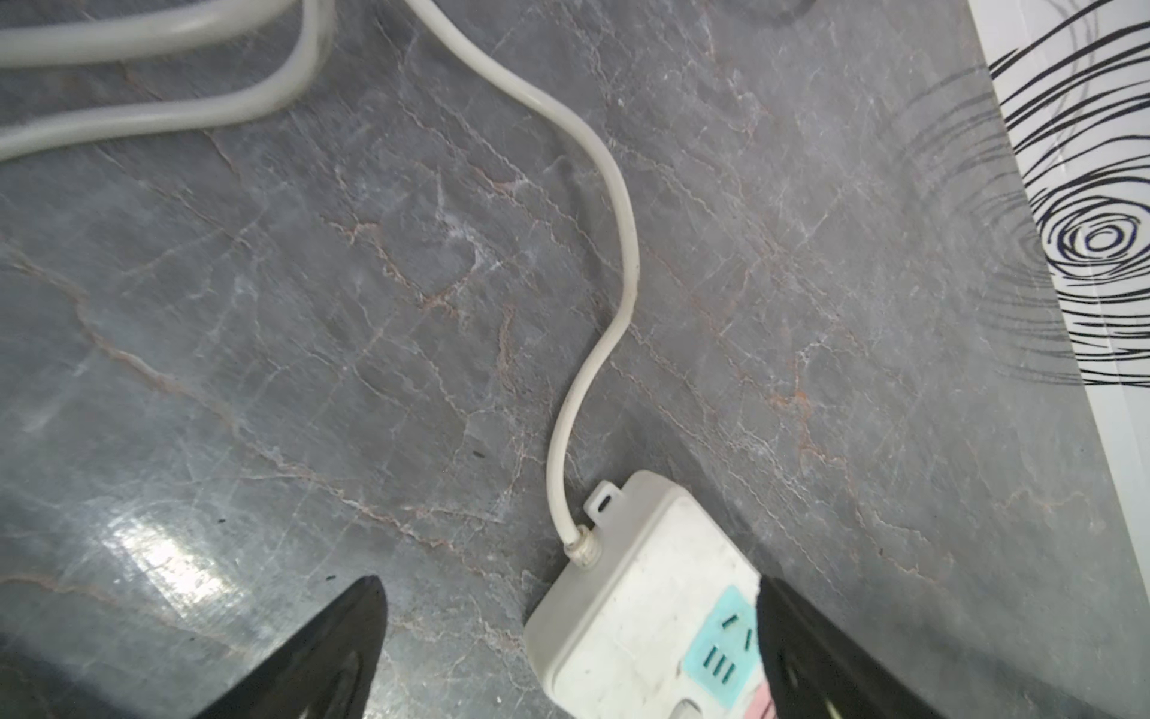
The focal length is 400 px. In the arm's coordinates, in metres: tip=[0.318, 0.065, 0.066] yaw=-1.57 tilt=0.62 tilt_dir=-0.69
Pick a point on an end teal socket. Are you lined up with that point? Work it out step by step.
End teal socket: at (716, 647)
Spot straight below the gripper: (504, 505)
Gap right in the image ~ 0.075 m
Gap up in the image ~ -0.053 m
Image right, in the arm's axes = (cos(yaw), sin(yaw)) = (cos(-1.57), sin(-1.57)) = (0.001, -1.000)
Image up, in the arm's axes = (-sin(yaw), cos(yaw)) = (1.000, 0.001)
Move = gap right * image right + gap up * image up = 0.075 * (0.001, -1.000) + (-0.053) * (1.000, 0.001) = (-0.053, -0.075) m
Goal = tip + move = (0.318, 0.065) + (-0.053, -0.075) = (0.265, -0.010) m
Length of the move = sqrt((-0.053)**2 + (-0.075)**2) = 0.092 m
Lined up (within 0.02 m)? 0.092 >= 0.02, so no
